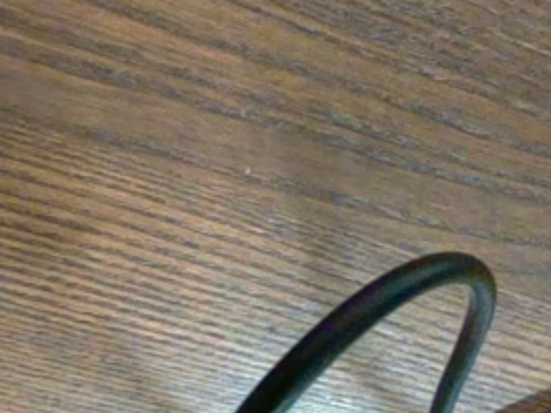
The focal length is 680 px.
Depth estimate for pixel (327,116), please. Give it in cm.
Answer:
13.0 centimeters.
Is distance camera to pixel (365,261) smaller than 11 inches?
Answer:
Yes.
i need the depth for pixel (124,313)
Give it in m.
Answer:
0.123 meters.
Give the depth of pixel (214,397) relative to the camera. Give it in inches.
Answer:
5.2 inches.
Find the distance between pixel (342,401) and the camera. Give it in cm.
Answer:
14.4 centimeters.
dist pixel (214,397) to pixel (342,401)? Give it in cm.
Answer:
2.8 centimeters.
